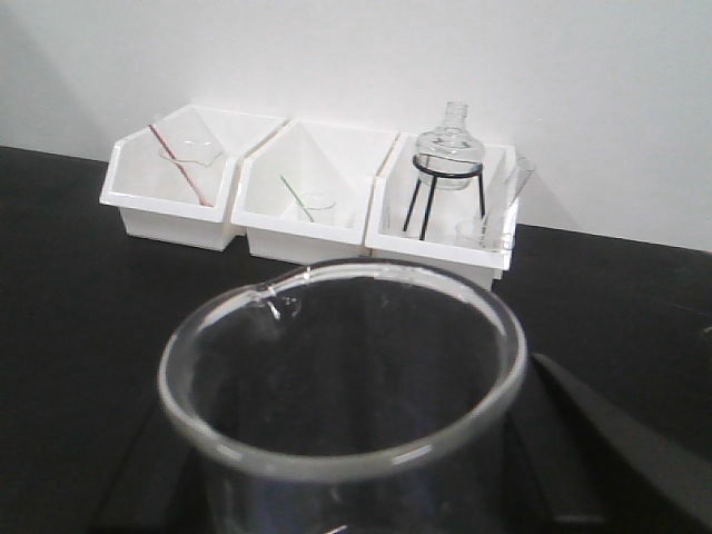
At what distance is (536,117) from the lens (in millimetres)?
723

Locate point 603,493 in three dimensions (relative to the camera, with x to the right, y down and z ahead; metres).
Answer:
(0.034, 0.034, 0.076)

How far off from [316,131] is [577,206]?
37.9 cm

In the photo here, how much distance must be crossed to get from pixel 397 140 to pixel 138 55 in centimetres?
39.9

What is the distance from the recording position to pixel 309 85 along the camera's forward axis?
76.8cm

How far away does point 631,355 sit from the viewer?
1.792 ft

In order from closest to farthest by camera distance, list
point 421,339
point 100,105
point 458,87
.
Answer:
1. point 421,339
2. point 458,87
3. point 100,105

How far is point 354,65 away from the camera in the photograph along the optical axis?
2.433ft

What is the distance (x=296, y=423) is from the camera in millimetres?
125

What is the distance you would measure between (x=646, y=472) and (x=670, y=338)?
22.99 inches

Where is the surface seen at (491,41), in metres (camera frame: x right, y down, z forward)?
(0.171, -0.259, 0.692)

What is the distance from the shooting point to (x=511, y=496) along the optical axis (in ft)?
0.281

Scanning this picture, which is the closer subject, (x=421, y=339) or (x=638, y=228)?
(x=421, y=339)

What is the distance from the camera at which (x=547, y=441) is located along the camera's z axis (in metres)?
0.086

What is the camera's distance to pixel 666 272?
0.696 meters

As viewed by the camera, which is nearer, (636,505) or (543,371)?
(636,505)

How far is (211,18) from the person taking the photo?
75.3cm

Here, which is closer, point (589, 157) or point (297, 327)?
point (297, 327)

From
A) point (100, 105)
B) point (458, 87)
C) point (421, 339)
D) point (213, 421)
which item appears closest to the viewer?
point (213, 421)

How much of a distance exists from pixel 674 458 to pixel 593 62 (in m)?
0.700

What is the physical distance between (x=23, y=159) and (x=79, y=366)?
534 mm

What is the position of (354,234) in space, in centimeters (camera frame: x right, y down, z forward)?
(0.0, -1.6, 59.8)

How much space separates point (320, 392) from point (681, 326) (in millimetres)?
591
